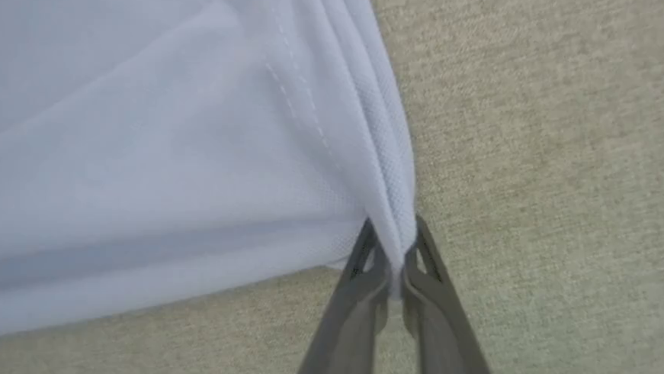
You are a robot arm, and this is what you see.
pixel <66, 273> minus pixel <366, 260> depth: 0.045 metres
pixel <47, 192> minus pixel <568, 296> depth: 0.021 metres
proximity winner pixel <117, 45> vs pixel <526, 175>: Pixel <526, 175>
pixel <187, 215> depth value: 0.114 metres
